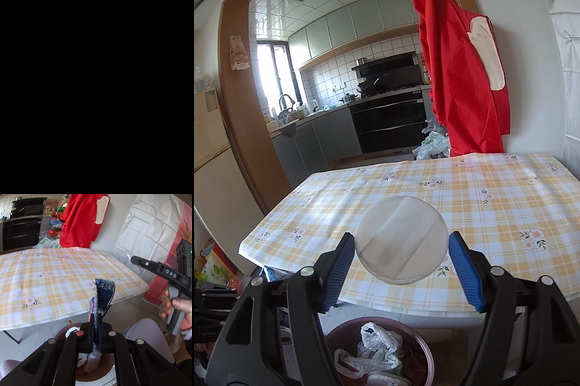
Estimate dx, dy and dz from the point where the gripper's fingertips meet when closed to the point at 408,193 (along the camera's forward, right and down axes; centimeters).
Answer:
(42.2, 5.4, -3.5)

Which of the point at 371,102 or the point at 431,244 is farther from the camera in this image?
the point at 371,102

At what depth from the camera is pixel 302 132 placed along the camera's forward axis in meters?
1.71

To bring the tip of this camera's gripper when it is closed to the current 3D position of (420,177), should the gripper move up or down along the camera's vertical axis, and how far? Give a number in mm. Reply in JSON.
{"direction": "up", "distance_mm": 87}

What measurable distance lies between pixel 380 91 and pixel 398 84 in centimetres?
28.2

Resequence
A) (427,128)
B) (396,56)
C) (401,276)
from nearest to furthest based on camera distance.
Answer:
1. (401,276)
2. (427,128)
3. (396,56)

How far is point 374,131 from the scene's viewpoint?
2166 mm

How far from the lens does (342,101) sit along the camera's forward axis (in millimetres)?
2379

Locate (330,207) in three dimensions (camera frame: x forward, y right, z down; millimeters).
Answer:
(601, -193, 48)

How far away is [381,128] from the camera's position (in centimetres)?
211.7

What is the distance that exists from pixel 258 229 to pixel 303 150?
1329mm

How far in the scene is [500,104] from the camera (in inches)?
18.93

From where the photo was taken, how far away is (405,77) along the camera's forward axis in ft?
6.73

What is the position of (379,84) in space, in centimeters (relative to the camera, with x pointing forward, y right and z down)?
(206.6, -11.5, -139.5)

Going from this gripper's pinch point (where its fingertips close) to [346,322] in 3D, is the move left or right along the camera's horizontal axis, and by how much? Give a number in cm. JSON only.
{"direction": "left", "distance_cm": 11.2}

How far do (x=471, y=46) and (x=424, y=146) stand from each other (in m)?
0.94

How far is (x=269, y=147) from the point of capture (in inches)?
48.27

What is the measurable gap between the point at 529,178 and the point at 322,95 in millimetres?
3045

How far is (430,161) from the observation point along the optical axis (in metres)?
0.70

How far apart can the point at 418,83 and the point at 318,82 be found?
1638 mm

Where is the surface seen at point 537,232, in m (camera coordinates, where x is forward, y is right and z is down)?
(0.287, 0.318, 0.087)

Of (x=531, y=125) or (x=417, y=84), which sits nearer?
(x=531, y=125)

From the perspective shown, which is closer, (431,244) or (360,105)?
(431,244)

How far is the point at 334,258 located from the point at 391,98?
6.887 feet

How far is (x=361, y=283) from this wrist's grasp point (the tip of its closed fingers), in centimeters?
24.7

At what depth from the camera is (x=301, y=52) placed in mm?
1907

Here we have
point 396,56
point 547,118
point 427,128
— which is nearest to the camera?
point 547,118
